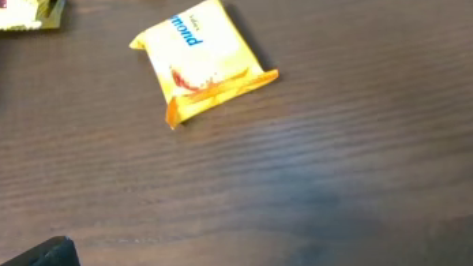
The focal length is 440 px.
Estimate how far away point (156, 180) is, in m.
0.221
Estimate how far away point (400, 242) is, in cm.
19.3
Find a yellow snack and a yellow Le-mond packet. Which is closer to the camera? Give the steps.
Yellow snack: at (19, 3), depth ≈ 26.0 cm
Yellow Le-mond packet: at (203, 62), depth ≈ 22.9 cm
Comparison: 22.9 < 26.0
Answer: yellow Le-mond packet
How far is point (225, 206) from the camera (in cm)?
21.0
